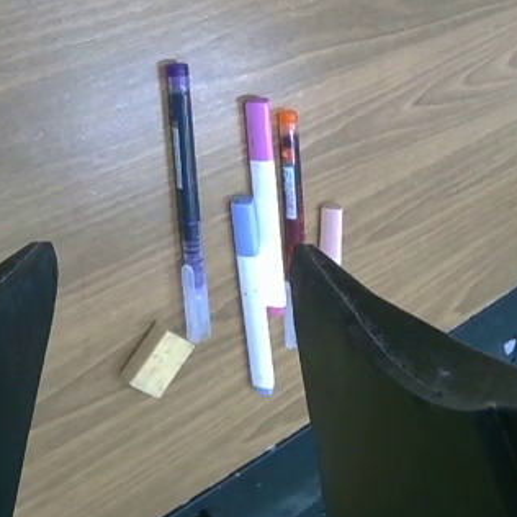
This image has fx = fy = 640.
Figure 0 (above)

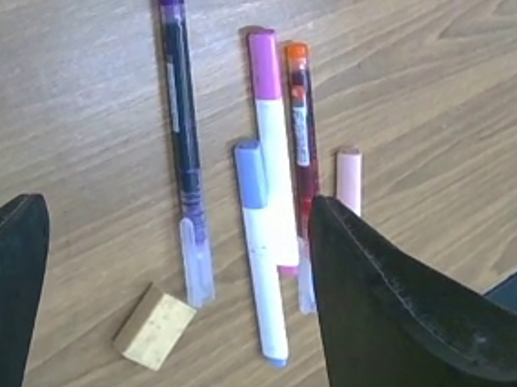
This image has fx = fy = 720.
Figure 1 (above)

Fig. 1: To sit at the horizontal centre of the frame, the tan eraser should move right.
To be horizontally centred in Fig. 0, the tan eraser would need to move right.
